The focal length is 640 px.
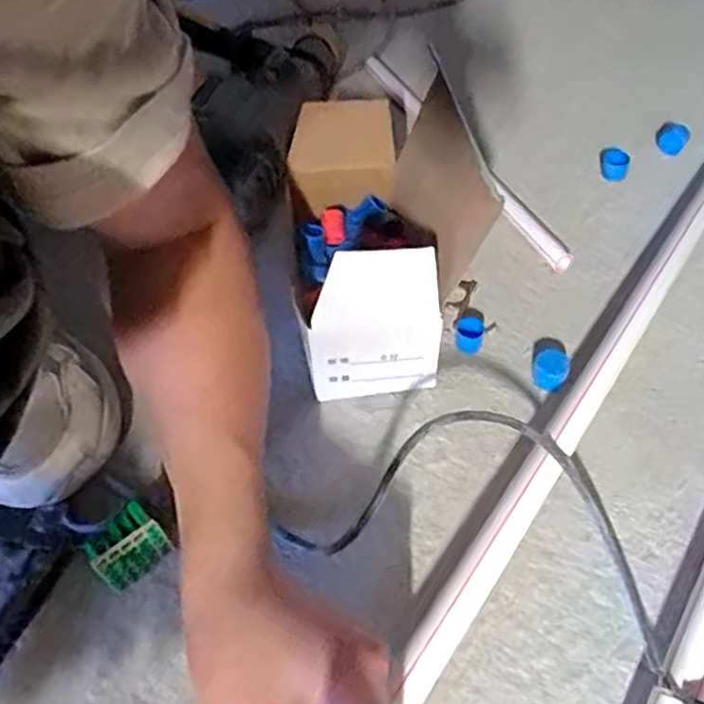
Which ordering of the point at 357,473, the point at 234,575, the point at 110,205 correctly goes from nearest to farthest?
the point at 110,205 < the point at 234,575 < the point at 357,473

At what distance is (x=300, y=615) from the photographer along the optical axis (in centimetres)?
30.8

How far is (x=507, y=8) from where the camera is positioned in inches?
42.93

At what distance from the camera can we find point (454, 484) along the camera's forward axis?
45.4 centimetres

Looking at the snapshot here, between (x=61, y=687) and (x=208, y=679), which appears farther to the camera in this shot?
(x=61, y=687)

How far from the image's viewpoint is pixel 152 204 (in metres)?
0.37

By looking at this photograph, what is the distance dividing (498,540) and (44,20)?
345mm

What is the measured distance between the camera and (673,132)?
26.18 inches

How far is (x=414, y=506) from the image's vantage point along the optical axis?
44.4 cm

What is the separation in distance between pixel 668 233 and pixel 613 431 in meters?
0.22

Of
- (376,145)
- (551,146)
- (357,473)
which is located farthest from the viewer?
(551,146)

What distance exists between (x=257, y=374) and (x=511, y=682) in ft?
0.77

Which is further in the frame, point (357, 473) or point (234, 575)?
point (357, 473)

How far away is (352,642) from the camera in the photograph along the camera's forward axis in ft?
0.98

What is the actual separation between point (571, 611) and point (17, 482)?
0.37 metres

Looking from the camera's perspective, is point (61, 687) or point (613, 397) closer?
point (61, 687)

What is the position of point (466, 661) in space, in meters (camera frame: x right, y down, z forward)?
(0.070, 0.187, 0.379)

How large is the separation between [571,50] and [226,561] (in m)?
1.05

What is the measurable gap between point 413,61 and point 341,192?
44.4 cm

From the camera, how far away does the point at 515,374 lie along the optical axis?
0.51m

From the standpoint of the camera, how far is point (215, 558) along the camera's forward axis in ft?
1.06

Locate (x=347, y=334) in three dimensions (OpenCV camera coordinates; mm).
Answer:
(-1, -12, 456)

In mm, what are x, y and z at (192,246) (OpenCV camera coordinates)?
(-87, -59, 377)
